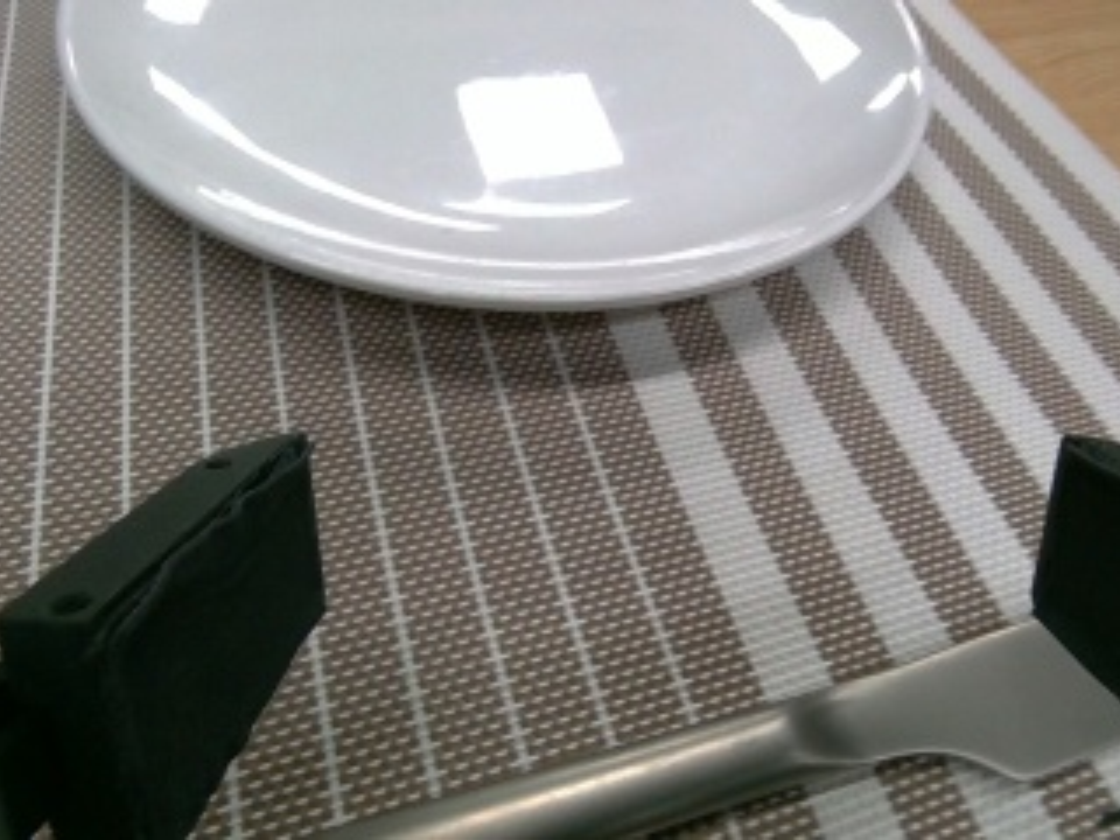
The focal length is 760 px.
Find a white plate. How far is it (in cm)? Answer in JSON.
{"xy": [470, 152], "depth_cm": 17.2}
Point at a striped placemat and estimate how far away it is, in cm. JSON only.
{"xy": [684, 509], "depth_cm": 13.3}
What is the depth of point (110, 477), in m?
0.124
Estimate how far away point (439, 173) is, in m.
0.167
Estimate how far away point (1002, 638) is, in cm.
12.4
